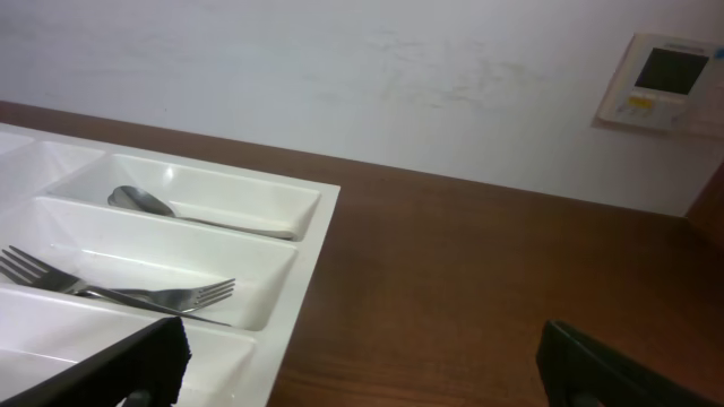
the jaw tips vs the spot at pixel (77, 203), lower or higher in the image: lower
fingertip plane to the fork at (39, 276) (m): 0.167
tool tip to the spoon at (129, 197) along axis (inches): 11.6
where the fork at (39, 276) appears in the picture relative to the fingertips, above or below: above
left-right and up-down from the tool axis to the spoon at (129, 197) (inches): 10.0 left, 3.6 down
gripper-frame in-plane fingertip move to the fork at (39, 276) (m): 0.258 left, 0.104 down
